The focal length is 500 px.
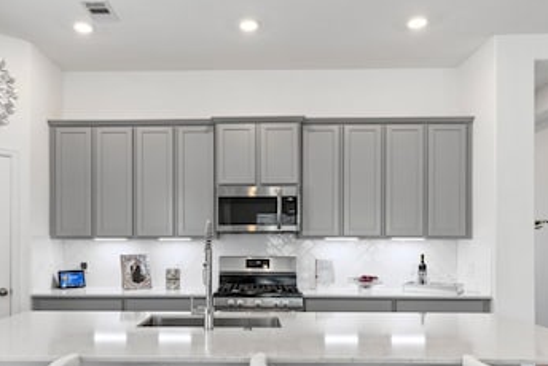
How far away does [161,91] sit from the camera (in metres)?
4.94

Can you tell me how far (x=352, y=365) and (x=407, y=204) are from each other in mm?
2726

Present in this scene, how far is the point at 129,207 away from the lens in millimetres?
4504

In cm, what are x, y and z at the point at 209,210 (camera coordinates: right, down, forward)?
(-60, 27, 453)

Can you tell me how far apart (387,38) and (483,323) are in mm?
2607

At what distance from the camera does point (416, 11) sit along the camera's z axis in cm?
386

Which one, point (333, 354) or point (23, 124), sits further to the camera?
point (23, 124)

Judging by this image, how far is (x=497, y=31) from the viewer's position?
4209 mm

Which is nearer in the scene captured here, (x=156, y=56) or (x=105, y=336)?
(x=105, y=336)

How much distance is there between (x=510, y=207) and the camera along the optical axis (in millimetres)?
4128

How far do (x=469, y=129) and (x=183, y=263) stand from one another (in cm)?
288

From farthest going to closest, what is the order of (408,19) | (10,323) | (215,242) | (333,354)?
(215,242) > (408,19) > (10,323) > (333,354)

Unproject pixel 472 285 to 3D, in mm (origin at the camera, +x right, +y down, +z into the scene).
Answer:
(1723, 915, 4415)

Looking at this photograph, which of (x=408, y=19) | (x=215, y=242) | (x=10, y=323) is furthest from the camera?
(x=215, y=242)

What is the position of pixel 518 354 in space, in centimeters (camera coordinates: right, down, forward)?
(89, 63, 183)

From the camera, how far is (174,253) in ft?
15.6

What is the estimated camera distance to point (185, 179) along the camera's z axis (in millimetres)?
4554

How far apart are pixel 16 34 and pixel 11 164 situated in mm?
1035

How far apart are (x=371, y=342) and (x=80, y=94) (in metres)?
4.01

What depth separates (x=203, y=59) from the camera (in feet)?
15.3

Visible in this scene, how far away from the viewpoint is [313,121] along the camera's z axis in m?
4.62

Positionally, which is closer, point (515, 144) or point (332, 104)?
point (515, 144)

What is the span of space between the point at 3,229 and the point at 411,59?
12.6 feet
